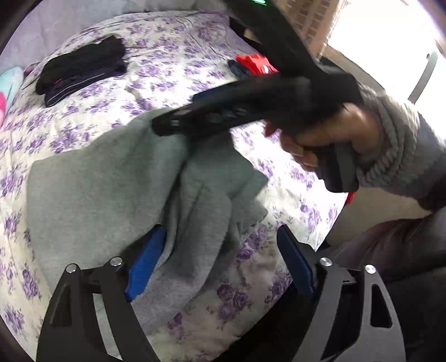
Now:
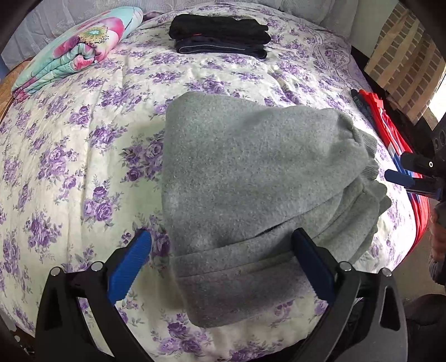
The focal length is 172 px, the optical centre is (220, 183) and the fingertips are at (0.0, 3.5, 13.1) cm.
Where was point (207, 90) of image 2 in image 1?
[65, 142]
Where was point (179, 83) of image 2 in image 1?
[45, 146]
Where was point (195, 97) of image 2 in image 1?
[35, 167]
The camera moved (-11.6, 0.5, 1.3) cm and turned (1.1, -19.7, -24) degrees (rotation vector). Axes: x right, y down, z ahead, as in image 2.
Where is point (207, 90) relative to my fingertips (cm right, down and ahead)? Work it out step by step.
In image 1: (65, 142)
Lens distortion: too large to triangulate
Depth by eye ≈ 25.8 cm
Right of the camera ≈ -2.2 cm
Down from the camera ≈ -15.7 cm
From the fingertips = (right, down, depth) − fingertips = (-2.2, -15.7, 25.8) − (0.0, 3.5, 13.1) = (-2.2, -19.2, 12.7) cm
Between the fingers? no
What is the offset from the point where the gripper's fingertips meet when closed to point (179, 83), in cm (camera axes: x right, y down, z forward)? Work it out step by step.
In image 1: (45, 146)
Lens distortion: too large to triangulate
Depth by eye ≈ 26.0 cm
Right of the camera ≈ -7.4 cm
Down from the camera ≈ -17.7 cm
From the fingertips = (right, down, depth) − fingertips = (-7.4, -17.7, 26.0) − (0.0, 3.5, 13.1) = (-7.4, -21.2, 12.9) cm
Between the fingers? no
